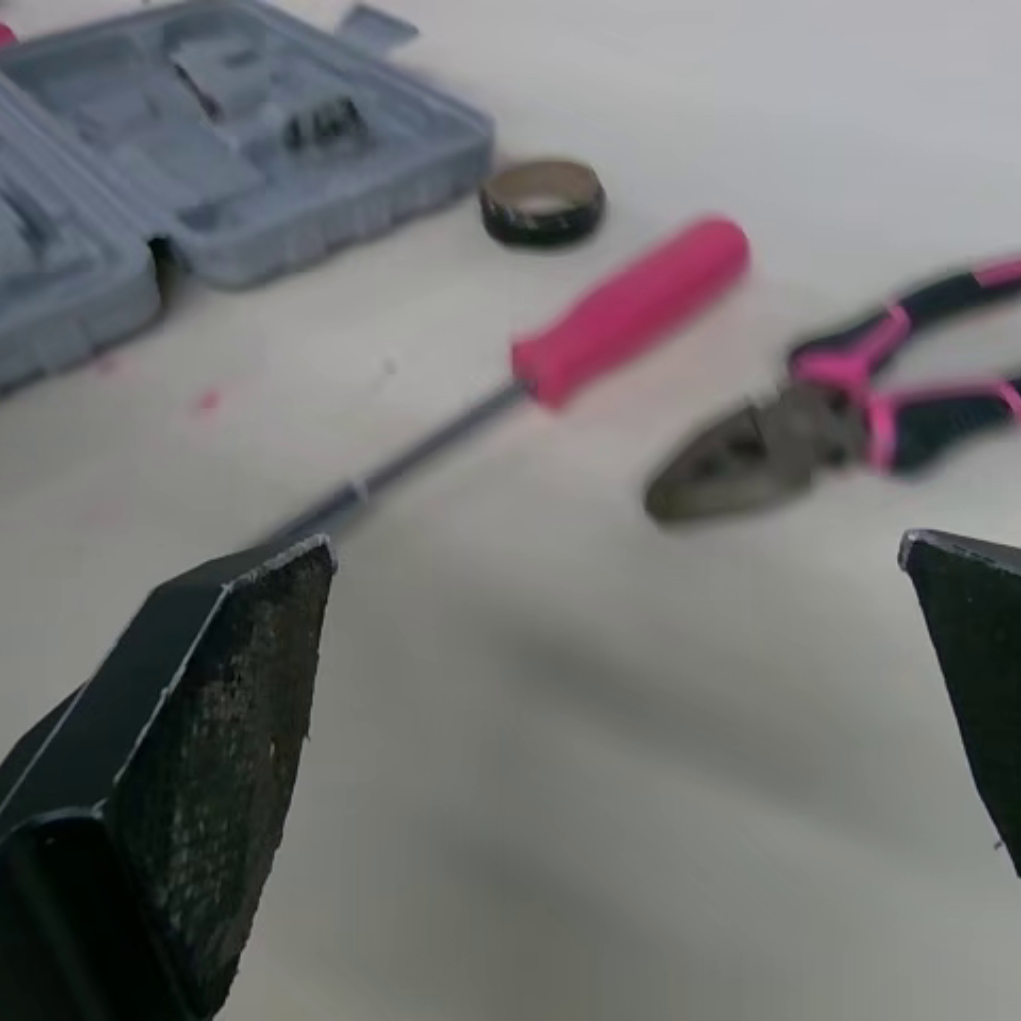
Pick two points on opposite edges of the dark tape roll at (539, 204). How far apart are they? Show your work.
True span ~ 4.1 cm
Edge pixels: (481, 204), (605, 204)
Span in pixels = 605 - 481 = 124 px
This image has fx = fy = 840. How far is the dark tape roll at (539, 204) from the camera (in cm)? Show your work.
Depth = focal length * true span / span in pixels = 840 * 4.1 / 124 = 27.8 cm
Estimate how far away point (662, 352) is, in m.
0.235
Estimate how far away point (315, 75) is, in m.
0.348
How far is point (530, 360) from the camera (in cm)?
22.2
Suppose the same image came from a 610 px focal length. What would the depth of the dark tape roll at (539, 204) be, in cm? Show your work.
Depth = focal length * true span / span in pixels = 610 * 4.1 / 124 = 20.2 cm
